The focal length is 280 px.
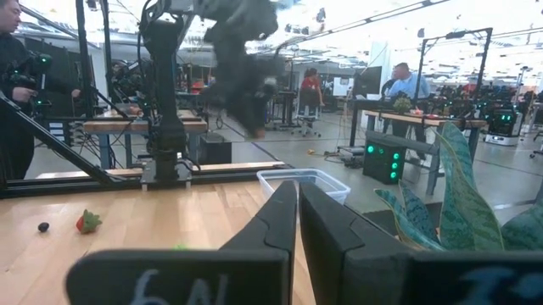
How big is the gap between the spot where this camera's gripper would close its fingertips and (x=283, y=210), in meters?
0.03

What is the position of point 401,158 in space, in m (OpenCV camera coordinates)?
(1.355, 0.080, 2.838)

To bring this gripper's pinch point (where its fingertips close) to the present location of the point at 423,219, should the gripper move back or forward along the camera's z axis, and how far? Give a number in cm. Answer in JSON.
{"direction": "forward", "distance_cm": 12.1}

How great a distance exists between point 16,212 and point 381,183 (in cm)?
294.7

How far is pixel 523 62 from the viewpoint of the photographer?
3955mm

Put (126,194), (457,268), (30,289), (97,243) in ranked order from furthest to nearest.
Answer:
(126,194) > (97,243) > (30,289) > (457,268)

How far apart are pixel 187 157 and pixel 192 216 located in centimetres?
22.3

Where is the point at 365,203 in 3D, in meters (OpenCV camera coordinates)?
(0.837, 0.473, 2.434)

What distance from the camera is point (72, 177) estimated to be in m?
0.73

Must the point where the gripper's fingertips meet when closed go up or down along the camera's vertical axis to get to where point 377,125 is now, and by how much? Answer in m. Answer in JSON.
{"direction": "up", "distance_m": 0.336}

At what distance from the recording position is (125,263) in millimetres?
34

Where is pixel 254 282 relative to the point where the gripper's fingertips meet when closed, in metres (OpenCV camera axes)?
(-0.013, -0.002, -0.074)

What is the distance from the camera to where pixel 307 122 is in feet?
16.53

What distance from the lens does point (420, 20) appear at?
426.6cm

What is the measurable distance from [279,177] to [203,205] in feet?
0.67

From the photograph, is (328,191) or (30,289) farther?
(328,191)

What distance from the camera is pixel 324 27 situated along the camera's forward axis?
4.79 metres

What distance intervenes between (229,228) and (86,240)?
0.25 m

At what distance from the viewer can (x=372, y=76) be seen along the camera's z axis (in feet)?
11.76

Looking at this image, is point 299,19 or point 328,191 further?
point 299,19

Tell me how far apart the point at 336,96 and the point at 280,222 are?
5.18m

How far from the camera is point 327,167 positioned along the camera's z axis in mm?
3462

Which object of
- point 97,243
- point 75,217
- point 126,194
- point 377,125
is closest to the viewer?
point 97,243

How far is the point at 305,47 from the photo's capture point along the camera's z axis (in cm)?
496.7

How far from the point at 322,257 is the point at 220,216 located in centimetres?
55.6

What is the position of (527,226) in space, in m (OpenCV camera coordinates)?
(0.192, 0.057, 0.204)

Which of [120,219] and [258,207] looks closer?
[120,219]
